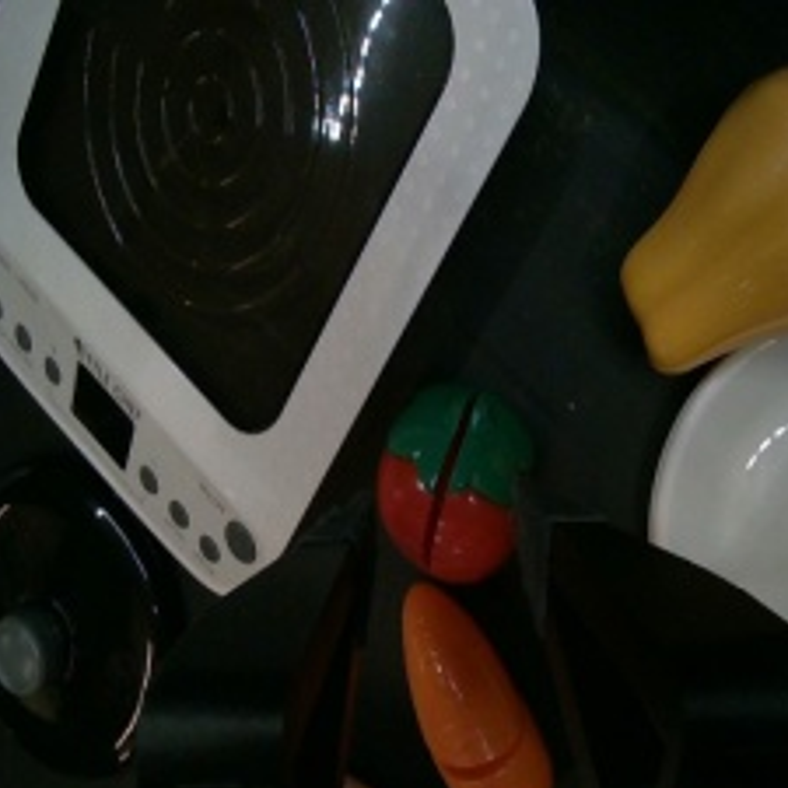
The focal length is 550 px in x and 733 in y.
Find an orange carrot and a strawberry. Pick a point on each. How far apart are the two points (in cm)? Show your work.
Orange carrot: at (467, 719), depth ≈ 18.0 cm
Strawberry: at (453, 485), depth ≈ 16.6 cm
Offset in the image plane ≈ 5.9 cm
Depth offset = 18.0 - 16.6 = 1.4 cm
Total distance = √(offset in the image plane² + depth offset²) = √(5.9² + 1.4²) = 6.1 cm
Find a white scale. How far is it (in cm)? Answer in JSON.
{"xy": [250, 211], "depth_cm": 17.7}
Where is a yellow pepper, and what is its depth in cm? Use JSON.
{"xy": [747, 218], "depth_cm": 14.1}
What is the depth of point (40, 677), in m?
0.224
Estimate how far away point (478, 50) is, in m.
0.152
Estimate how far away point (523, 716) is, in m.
0.187
